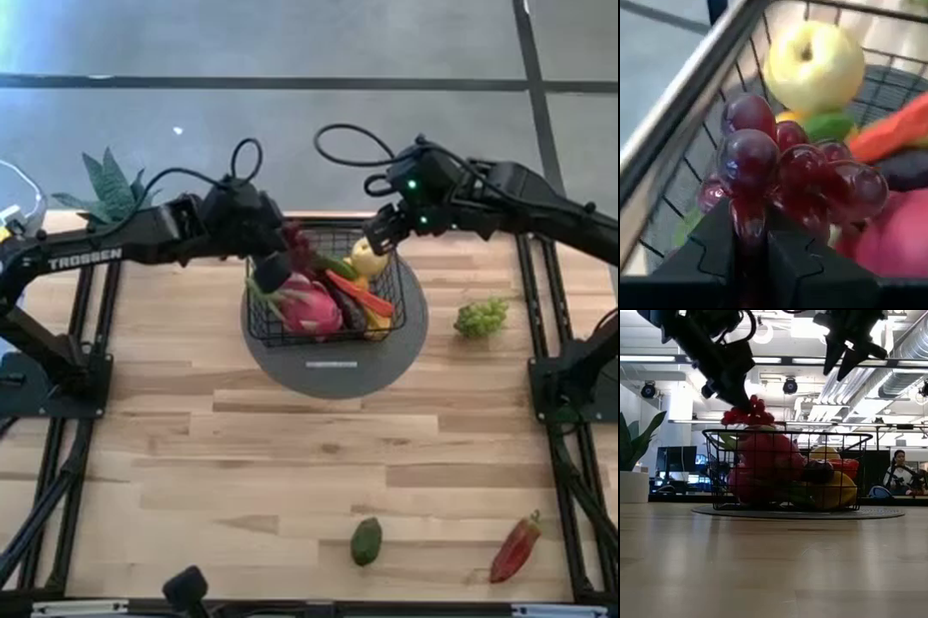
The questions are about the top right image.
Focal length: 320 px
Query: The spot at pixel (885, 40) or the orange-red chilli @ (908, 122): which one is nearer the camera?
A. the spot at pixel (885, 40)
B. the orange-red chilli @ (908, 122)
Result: B. the orange-red chilli @ (908, 122)
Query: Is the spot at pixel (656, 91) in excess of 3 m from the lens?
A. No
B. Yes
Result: A. No
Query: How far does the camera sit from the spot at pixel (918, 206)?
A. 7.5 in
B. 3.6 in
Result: A. 7.5 in
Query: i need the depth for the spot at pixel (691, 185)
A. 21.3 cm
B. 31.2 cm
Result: B. 31.2 cm
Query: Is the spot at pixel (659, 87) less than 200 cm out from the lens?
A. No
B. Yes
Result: B. Yes
